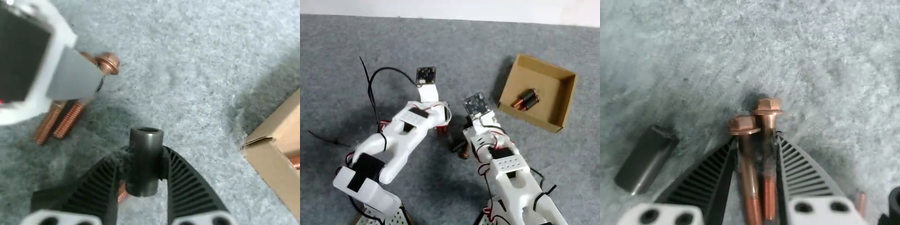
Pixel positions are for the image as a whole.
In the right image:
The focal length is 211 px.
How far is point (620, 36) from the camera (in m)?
0.12
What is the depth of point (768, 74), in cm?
12.9
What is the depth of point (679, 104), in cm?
12.0
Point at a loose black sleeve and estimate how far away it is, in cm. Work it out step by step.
Pixel: (644, 159)
Edges: (632, 150), (661, 169)
Size in the image = √((661 - 632)² + (169 - 150)²) = 35 px
Real size ≈ 1.7 cm
Depth = focal length × real size / size in the image = 211 × 1.7 / 35 = 10.2 cm
